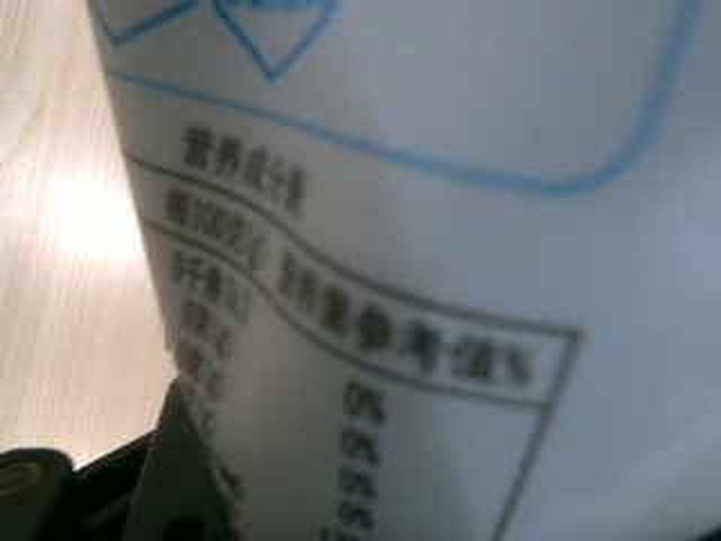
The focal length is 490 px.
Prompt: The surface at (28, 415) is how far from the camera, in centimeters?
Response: 26.0 cm, roughly.

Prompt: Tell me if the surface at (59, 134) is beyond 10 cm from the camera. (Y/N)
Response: Y

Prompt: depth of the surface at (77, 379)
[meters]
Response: Roughly 0.310 m from the viewpoint.

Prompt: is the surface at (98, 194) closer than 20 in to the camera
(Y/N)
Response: Y

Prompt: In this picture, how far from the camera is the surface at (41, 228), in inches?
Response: Close to 9.0 in.

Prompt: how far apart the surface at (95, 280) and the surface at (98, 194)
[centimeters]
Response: Just about 5.9 cm.

